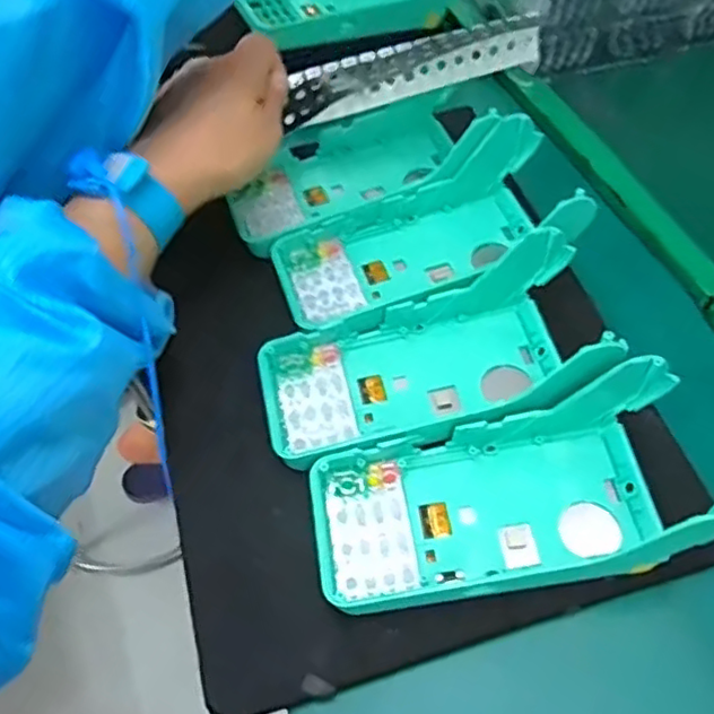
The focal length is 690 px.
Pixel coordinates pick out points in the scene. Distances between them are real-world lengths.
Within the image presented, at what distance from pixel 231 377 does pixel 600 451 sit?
0.640ft

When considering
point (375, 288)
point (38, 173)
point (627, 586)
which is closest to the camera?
point (627, 586)

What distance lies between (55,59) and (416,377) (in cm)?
22.4

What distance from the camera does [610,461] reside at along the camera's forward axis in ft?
1.088

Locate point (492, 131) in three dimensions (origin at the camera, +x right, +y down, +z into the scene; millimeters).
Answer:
(79, -132, 410)

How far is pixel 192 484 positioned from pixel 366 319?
127mm

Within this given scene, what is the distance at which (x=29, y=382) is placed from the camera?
0.298 metres

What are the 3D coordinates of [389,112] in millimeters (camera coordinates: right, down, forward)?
(23, -170, 489)

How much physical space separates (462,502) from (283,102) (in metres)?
0.264

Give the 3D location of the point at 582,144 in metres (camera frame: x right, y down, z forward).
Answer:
(0.154, -0.145, 0.476)

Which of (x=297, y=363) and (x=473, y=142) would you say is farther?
(x=473, y=142)

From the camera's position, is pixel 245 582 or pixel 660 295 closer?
pixel 245 582

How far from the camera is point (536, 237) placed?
0.354m

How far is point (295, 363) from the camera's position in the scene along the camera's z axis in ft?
1.231

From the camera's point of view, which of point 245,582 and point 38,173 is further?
point 38,173

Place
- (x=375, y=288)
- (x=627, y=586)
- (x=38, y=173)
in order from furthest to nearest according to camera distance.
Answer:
(x=375, y=288) → (x=38, y=173) → (x=627, y=586)

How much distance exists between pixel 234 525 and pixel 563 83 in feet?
1.315

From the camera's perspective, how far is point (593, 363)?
1.047 ft

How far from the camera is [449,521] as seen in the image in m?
0.322

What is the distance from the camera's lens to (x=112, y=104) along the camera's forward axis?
14.12 inches

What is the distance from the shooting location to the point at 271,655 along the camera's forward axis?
302 mm

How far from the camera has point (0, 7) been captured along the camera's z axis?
11.00 inches

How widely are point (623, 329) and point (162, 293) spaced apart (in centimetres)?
26.7
